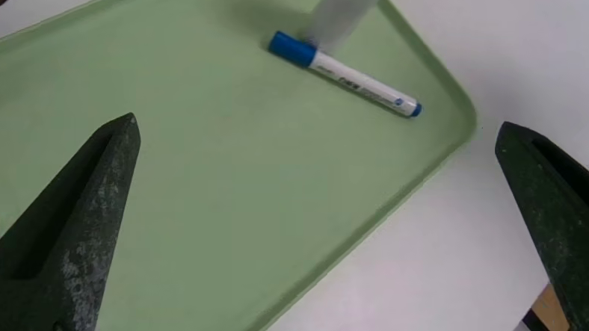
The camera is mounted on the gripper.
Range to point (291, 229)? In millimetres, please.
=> 362
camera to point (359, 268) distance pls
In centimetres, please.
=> 37.4
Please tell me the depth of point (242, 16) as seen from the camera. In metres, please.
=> 0.408
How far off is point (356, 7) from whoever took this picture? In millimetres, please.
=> 359
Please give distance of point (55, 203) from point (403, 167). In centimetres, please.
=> 35.3
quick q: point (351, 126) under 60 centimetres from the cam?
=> yes
